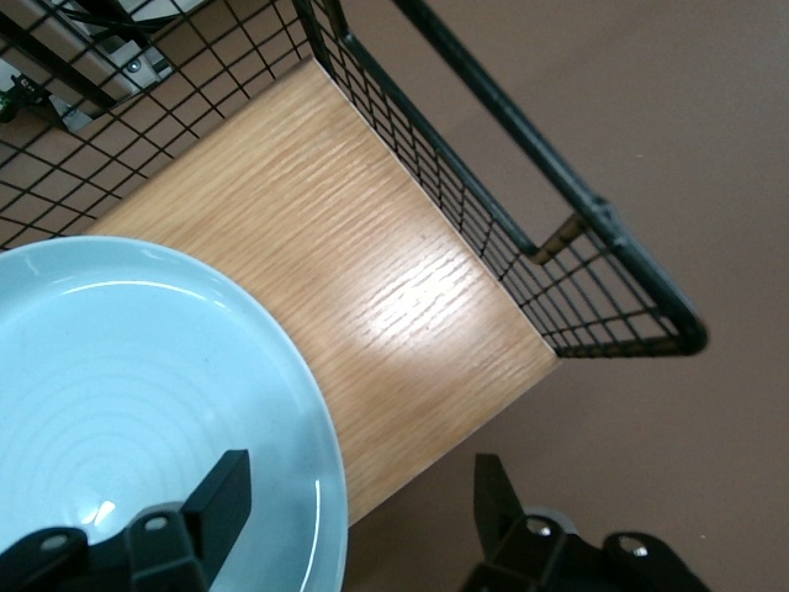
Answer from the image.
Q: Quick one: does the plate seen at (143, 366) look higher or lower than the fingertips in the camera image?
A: Higher.
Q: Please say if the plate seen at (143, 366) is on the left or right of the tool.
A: Left.
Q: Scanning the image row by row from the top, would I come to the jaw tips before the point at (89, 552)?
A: Yes.
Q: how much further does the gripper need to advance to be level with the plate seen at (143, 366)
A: 0.6 inches.
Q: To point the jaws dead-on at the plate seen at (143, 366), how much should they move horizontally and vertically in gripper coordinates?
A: Left 3.3 inches and up 1.3 inches.
